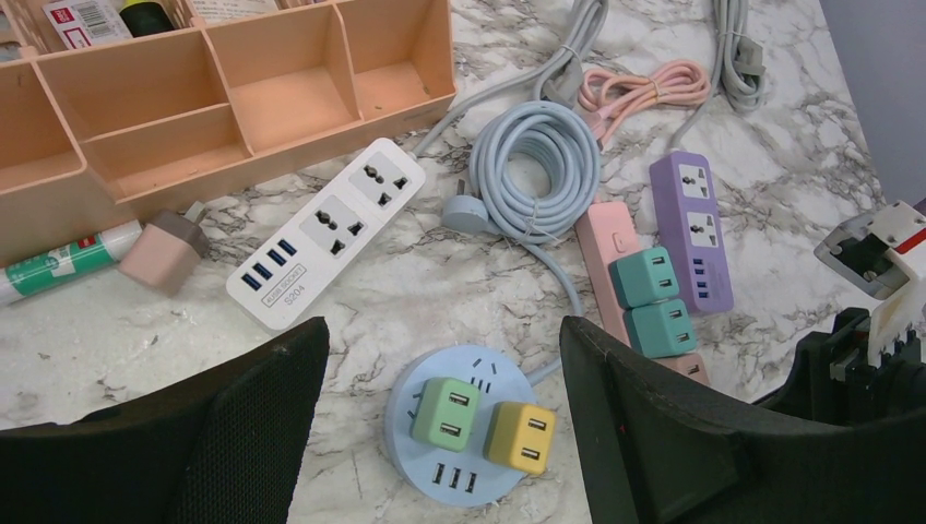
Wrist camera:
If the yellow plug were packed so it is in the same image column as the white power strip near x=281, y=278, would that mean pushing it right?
no
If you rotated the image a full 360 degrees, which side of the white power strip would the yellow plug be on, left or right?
right
